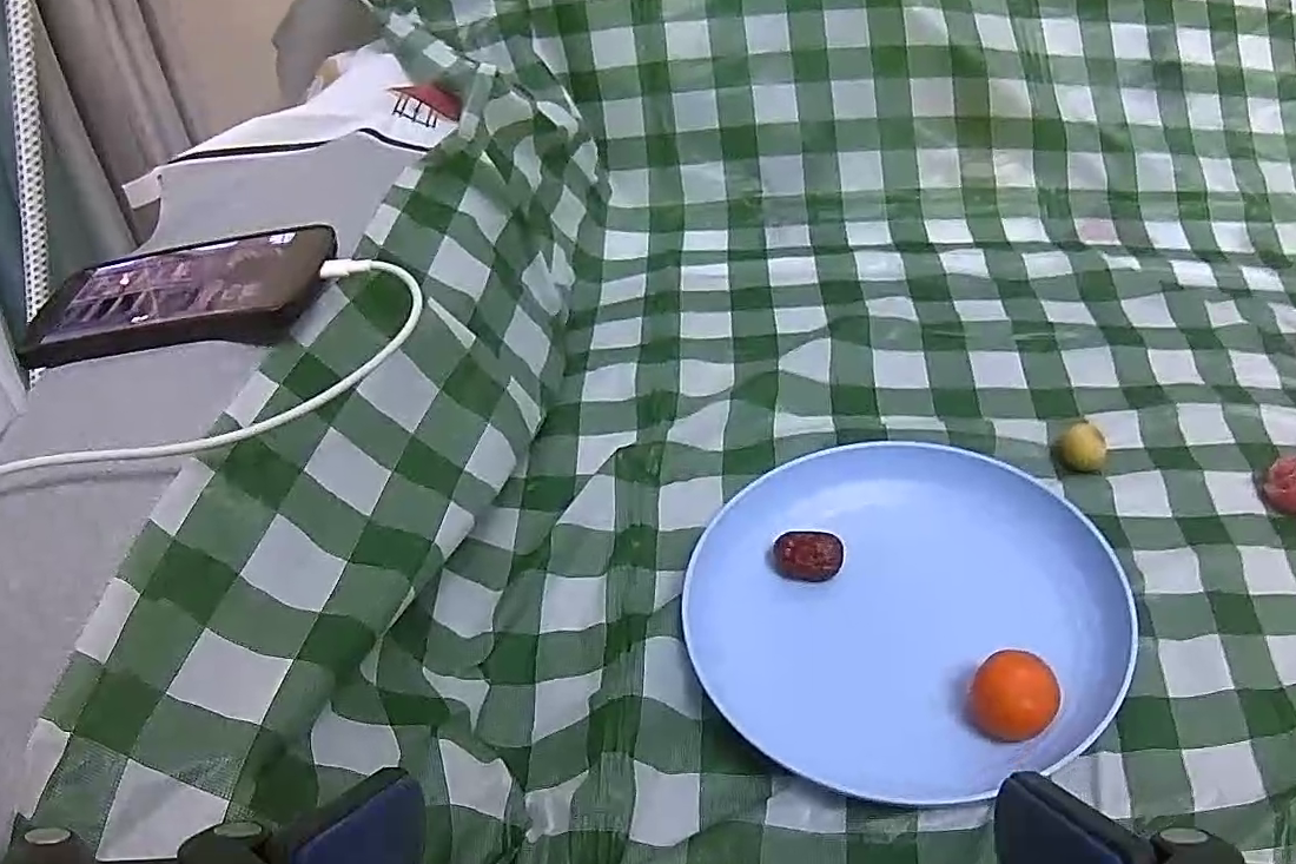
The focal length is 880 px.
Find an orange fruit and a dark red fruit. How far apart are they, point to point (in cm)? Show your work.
Orange fruit: at (1013, 696), depth ≈ 32.8 cm
Dark red fruit: at (811, 558), depth ≈ 39.5 cm
Gap across the image ≈ 9.2 cm
Depth gap = 39.5 - 32.8 = 6.7 cm
Distance = sqrt(gap across the image^2 + depth gap^2) = sqrt(9.2^2 + 6.7^2) = 11.4 cm
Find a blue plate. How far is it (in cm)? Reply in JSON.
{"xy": [844, 680], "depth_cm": 36.5}
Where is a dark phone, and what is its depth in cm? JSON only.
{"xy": [248, 287], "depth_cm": 32.6}
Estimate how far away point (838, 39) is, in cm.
57.7
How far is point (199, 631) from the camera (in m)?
0.245
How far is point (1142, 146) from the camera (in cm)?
58.5
